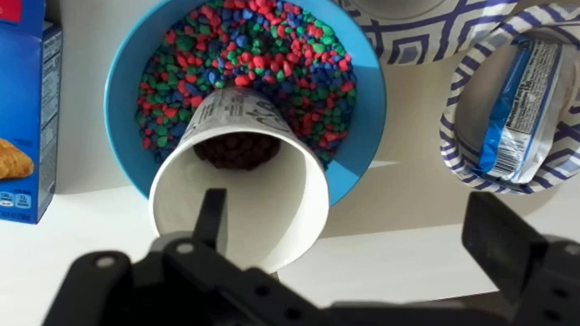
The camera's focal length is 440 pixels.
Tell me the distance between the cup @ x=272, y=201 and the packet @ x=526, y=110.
Approx. 20.8 centimeters
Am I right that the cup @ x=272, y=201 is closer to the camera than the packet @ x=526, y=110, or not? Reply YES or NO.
YES
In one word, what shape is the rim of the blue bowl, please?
Round
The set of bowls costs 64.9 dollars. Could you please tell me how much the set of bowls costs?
The set of bowls costs 64.9 dollars.
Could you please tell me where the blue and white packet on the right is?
It is inside a bowl with a blue and white pattern.
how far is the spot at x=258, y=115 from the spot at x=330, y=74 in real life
Approx. 8.5 centimeters
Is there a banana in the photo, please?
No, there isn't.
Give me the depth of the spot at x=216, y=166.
Approx. 31.7 centimeters
